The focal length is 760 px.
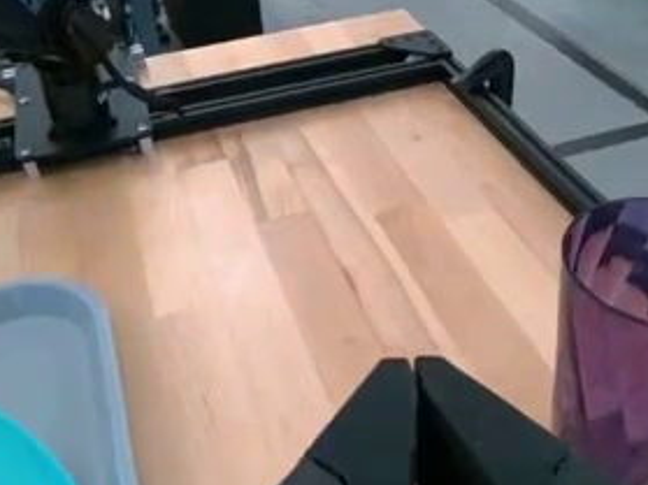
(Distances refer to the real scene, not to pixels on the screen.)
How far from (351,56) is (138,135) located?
10.16 inches

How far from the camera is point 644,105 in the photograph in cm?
243.5

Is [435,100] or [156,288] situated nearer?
[156,288]

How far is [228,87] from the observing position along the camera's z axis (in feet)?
2.633

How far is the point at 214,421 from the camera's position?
1.555 feet

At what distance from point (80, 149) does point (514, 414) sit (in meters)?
0.683

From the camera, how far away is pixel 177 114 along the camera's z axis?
0.757 meters

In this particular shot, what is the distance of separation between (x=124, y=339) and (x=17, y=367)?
0.245 feet

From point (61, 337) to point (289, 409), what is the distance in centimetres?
18.2

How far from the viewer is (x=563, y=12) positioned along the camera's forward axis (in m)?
3.047

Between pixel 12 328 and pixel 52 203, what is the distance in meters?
0.164

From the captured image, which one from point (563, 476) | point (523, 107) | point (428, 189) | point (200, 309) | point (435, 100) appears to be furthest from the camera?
point (523, 107)

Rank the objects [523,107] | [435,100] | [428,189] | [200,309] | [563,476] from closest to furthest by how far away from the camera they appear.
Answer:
[563,476] → [200,309] → [428,189] → [435,100] → [523,107]

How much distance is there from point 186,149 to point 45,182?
0.135 meters

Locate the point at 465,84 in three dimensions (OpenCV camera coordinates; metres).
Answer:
(0.142, -0.157, 0.754)

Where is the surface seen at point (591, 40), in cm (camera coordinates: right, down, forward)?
(100.5, -75.6, 282.6)

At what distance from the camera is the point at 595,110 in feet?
7.951

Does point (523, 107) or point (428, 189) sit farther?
point (523, 107)

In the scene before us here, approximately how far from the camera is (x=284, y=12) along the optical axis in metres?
3.174

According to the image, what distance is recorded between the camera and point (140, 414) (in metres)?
0.482

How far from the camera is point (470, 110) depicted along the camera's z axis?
752 millimetres

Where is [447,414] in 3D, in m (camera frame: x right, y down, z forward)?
(0.015, 0.021, 0.088)

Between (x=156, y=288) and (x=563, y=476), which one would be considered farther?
(x=156, y=288)
